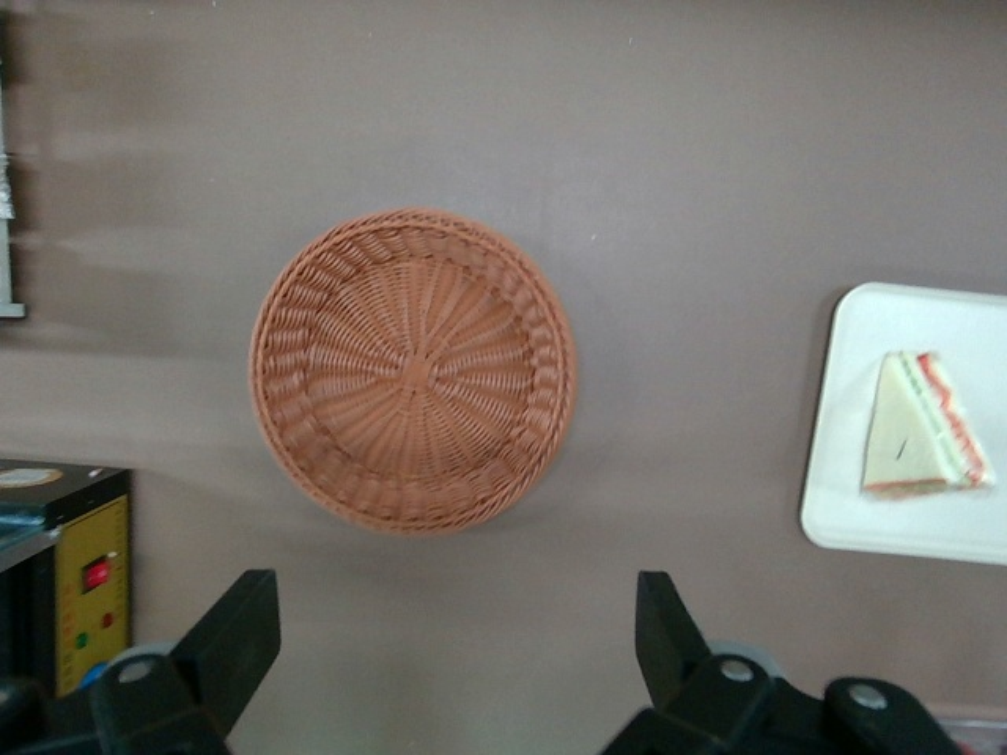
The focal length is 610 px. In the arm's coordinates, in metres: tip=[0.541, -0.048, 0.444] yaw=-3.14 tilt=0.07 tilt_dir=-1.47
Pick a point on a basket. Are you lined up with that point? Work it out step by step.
Basket: at (414, 360)
Where the gripper would land: (496, 398)
Error right in the image ≈ -0.078 m
Error up in the image ≈ 0.037 m
Image right, in the arm's axes = (cos(yaw), sin(yaw)) = (cos(-3.14), sin(-3.14)) = (-1.000, -0.002)
Image up, in the arm's axes = (-sin(yaw), cos(yaw)) = (0.002, -1.000)
Move = error right × image right + error up × image up = -0.078 × (-1.000, -0.002) + 0.037 × (0.002, -1.000) = (0.078, -0.037) m
Target = tip + move = (0.541, -0.048) + (0.078, -0.037) = (0.619, -0.085) m
Distance to move = √(0.078² + (-0.037)²) = 0.086 m
Lined up (within 0.02 m)? 0.086 ≥ 0.02, so no
